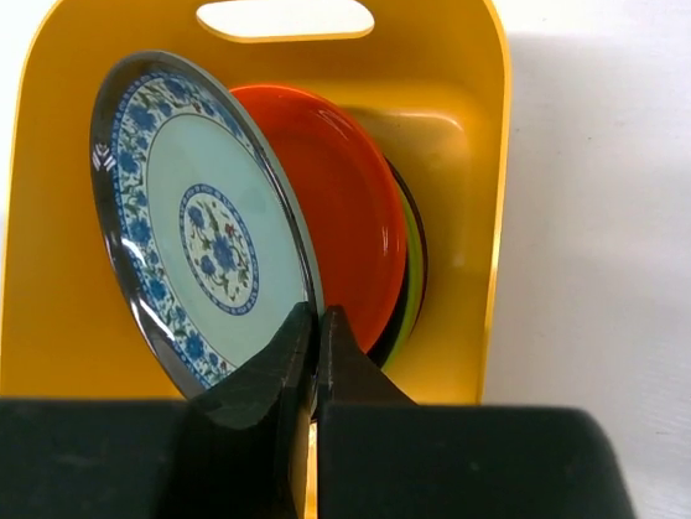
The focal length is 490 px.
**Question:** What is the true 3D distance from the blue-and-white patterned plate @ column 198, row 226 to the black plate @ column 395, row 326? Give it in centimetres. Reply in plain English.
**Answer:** The distance is about 9.5 cm.

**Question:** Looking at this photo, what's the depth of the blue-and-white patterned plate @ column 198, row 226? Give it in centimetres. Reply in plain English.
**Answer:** About 19.1 cm from the camera.

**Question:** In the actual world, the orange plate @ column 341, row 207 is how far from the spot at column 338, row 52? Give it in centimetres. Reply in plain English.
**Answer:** I get 7.5 cm.

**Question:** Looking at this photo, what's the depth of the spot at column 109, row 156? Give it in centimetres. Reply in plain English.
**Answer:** Depth: 20.3 cm.

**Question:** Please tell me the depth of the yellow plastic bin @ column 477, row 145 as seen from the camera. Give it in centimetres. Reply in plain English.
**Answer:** The depth is 24.2 cm.

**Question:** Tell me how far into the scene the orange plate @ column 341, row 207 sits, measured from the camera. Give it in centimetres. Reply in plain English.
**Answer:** Close to 22.0 cm.

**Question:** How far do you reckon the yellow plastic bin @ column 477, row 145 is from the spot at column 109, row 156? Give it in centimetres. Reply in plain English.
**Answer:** About 17.1 cm, straight-line.

